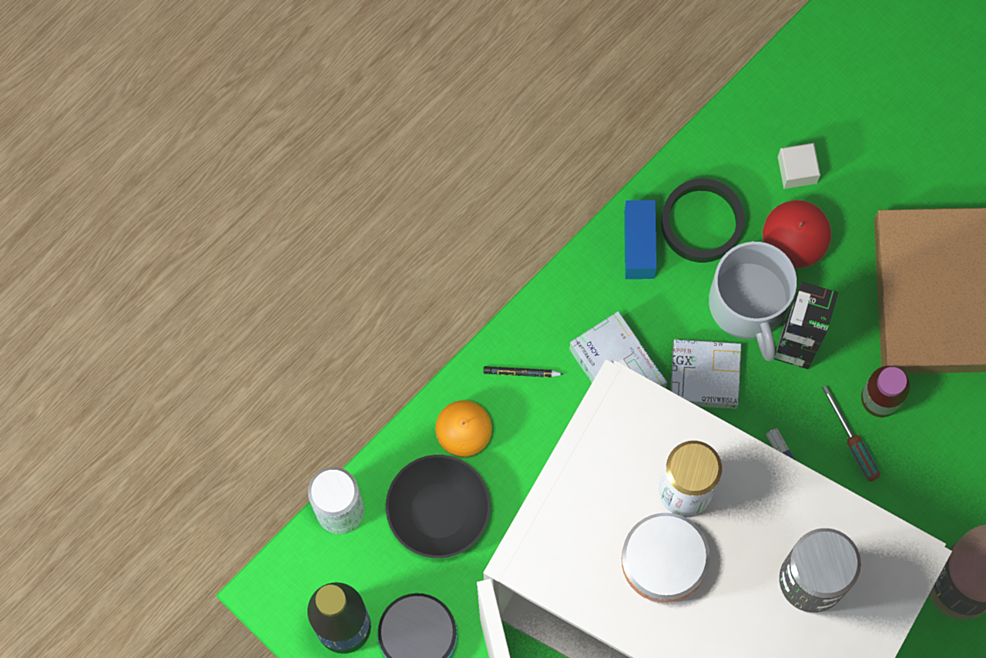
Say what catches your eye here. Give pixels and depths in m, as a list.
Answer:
- bowl [437,506]: 3.053 m
- can [665,558]: 2.687 m

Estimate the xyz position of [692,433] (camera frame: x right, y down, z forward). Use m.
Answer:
(0.198, 0.103, 2.749)

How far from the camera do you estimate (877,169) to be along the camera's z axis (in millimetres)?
3140

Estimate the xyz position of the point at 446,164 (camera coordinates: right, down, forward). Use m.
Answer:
(-0.066, -0.234, 3.945)

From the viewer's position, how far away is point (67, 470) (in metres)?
3.850

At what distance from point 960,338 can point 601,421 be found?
0.511m

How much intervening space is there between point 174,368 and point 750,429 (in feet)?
3.575

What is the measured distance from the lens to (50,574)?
12.528ft

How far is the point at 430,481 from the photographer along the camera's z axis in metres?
3.057

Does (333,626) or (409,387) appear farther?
(409,387)

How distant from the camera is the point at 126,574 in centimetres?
381.8

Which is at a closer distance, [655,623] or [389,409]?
[655,623]

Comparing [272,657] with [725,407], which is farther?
[272,657]

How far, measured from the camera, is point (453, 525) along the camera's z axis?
3049mm

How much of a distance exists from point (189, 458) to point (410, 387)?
1.059 ft

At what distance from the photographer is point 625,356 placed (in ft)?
10.007

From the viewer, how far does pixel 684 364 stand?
10.053 feet

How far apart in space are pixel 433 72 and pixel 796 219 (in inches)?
40.95
